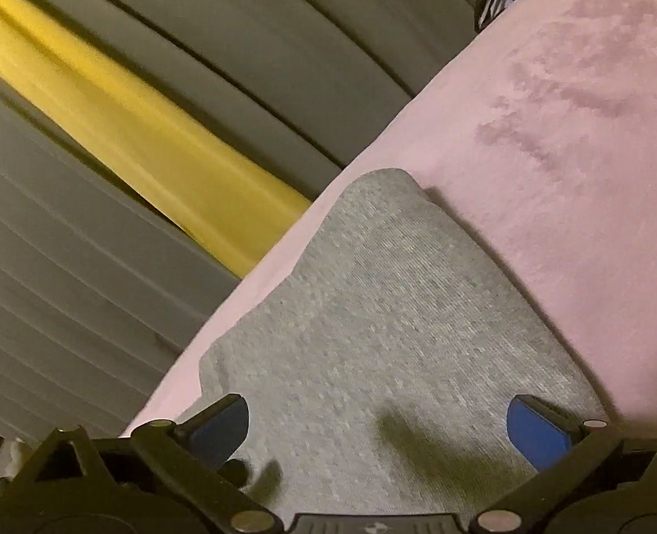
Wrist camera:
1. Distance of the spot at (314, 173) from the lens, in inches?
around 45.7in
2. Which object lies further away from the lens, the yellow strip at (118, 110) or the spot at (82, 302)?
the spot at (82, 302)
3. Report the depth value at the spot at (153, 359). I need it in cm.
around 131.3cm
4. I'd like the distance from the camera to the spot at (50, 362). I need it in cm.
around 124.4cm
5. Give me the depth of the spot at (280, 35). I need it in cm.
around 99.9cm
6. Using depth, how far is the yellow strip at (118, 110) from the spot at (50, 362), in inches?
around 35.3in
